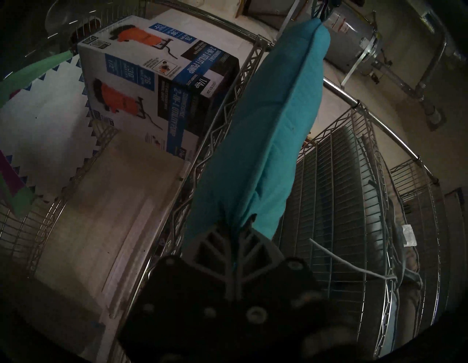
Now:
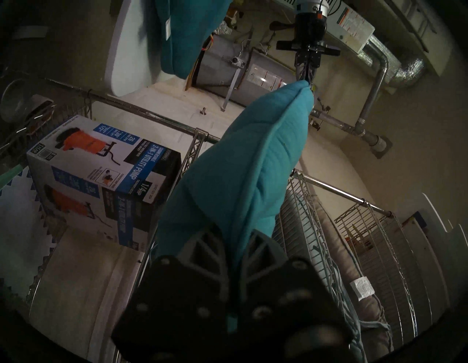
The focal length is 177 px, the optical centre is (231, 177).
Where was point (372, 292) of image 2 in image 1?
[415, 243]
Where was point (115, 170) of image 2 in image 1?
[172, 62]
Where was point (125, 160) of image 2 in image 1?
[182, 55]
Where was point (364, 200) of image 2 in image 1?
[419, 158]
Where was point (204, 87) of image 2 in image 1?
[256, 16]
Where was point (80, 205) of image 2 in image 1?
[131, 101]
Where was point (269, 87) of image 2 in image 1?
[330, 25]
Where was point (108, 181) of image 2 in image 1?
[165, 70]
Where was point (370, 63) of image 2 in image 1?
[432, 31]
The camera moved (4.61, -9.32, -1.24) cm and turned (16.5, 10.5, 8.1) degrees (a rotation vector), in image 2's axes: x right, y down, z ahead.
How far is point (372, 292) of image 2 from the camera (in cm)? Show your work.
Same point in image 1: (415, 243)
Lens distortion: too large to triangulate
Depth ≈ 36.5 cm
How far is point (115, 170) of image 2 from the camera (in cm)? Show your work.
Same point in image 1: (172, 62)
Lens distortion: too large to triangulate
Depth ≈ 36.8 cm
